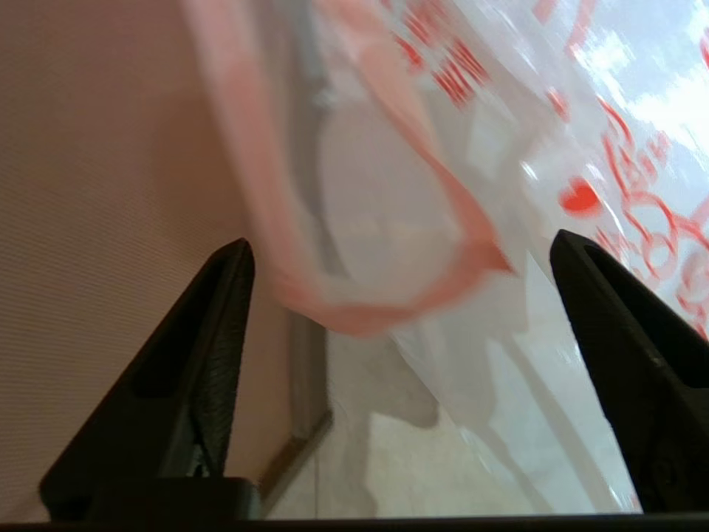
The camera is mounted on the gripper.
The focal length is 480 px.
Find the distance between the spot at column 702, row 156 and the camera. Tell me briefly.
220 mm from the camera.
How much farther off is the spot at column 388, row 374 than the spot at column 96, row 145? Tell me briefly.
Close to 198 mm.
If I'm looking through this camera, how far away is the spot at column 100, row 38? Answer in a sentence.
It's 163 mm away.
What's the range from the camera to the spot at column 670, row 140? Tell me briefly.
Somewhere near 223 mm.
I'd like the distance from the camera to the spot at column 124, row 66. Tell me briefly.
174 mm or so.
